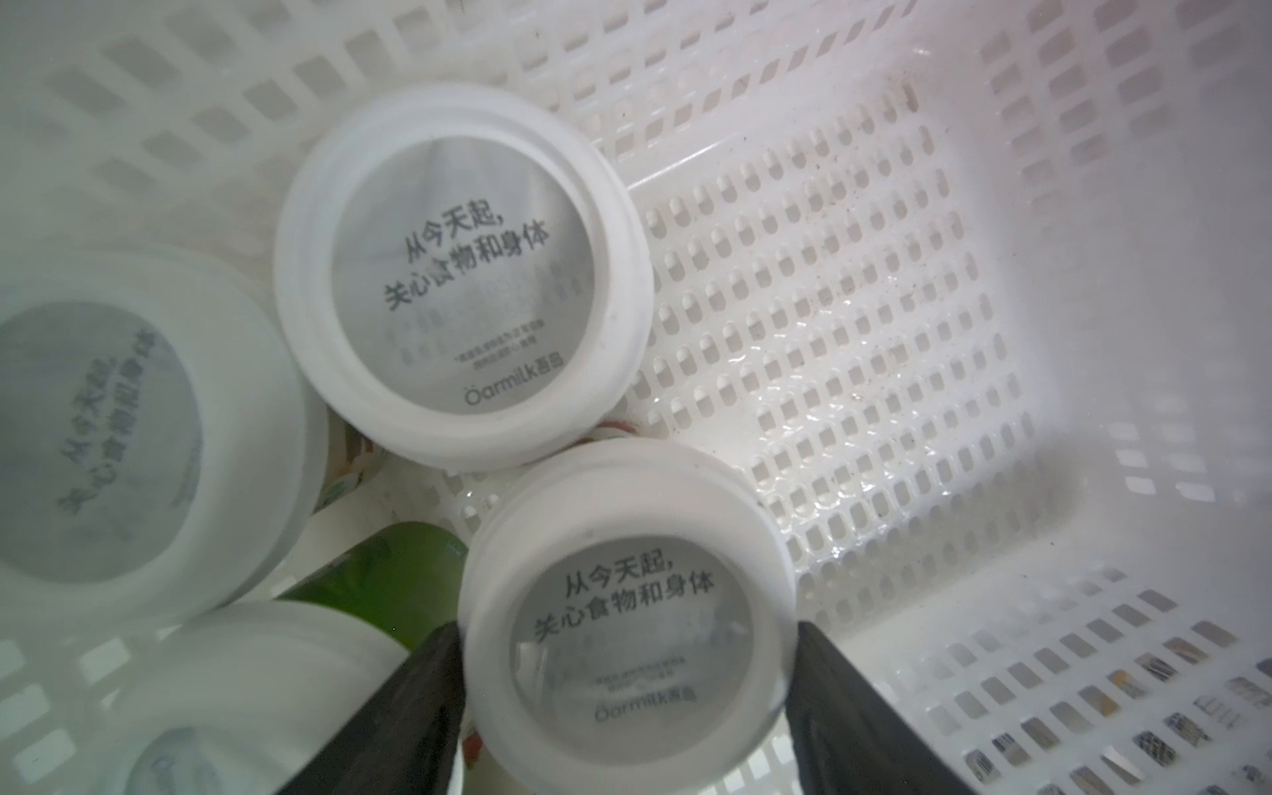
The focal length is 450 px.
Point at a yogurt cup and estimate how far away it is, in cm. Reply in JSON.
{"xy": [466, 277], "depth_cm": 8.7}
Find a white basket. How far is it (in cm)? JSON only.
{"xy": [956, 200], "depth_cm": 17.0}
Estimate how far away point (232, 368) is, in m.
0.082
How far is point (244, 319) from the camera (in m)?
0.085
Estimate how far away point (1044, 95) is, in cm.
14.7
